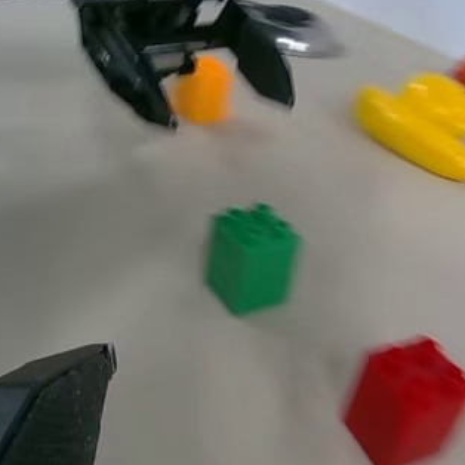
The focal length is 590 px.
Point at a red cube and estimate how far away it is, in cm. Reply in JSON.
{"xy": [410, 397], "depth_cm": 19.8}
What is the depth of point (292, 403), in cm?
23.9
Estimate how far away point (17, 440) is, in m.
0.067
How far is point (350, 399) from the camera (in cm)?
22.8
